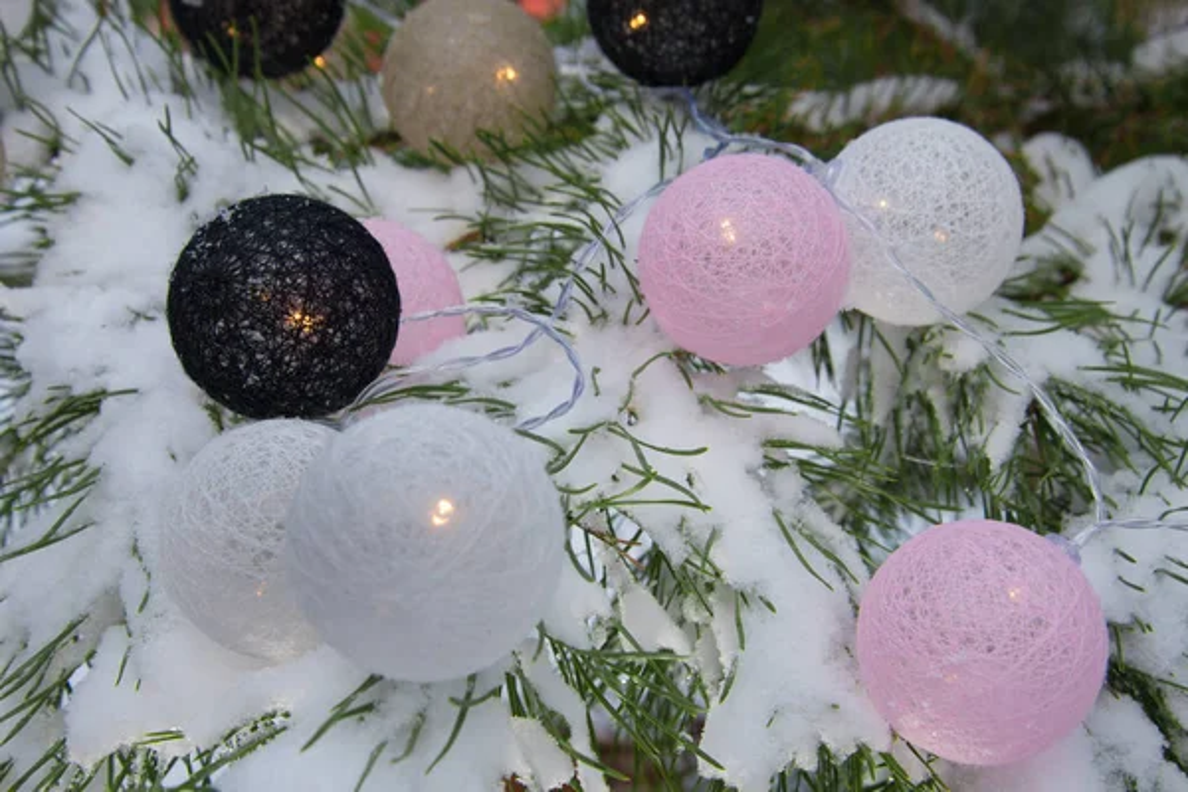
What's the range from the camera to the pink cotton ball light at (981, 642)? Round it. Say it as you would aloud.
thirty-eight centimetres
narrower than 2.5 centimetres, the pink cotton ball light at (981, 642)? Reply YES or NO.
NO
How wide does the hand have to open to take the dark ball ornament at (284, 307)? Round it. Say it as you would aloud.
six centimetres
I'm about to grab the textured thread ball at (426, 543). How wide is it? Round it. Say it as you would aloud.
six centimetres
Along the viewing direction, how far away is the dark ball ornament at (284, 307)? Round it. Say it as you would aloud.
thirty-nine centimetres
